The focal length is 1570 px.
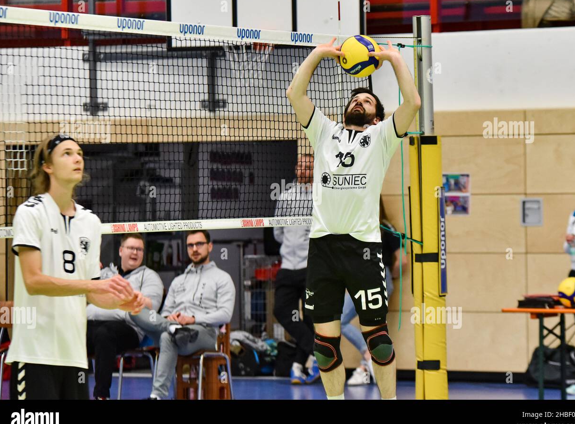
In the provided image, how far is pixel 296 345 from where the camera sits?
725 inches

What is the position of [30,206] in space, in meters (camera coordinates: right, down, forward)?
(-1.30, -0.03, 7.93)

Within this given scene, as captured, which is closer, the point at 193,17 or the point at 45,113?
the point at 45,113

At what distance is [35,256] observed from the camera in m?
7.83

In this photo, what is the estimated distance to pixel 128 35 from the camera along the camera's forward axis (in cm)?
1855

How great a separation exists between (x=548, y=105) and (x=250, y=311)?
4508 millimetres

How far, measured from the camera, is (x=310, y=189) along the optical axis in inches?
568

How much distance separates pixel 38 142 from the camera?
17642 millimetres

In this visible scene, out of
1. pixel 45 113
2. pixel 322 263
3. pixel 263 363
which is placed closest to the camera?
pixel 322 263

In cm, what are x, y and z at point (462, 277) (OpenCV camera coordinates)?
(202, 76, 1808)

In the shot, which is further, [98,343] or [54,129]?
[54,129]

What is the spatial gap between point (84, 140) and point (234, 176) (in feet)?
10.3

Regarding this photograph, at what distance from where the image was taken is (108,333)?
13460mm

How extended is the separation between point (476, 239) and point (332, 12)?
3091 mm

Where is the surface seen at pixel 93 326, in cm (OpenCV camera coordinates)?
(-172, 102, 1392)

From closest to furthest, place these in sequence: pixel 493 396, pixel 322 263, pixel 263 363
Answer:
pixel 322 263, pixel 493 396, pixel 263 363

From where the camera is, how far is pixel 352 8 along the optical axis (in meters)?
17.7

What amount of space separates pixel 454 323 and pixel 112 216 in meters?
5.31

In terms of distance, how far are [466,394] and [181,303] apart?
3350 millimetres

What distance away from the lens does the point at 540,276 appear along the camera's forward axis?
17.8 metres

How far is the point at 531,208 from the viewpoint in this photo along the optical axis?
17.9 metres

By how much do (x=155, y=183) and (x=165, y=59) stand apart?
2893mm
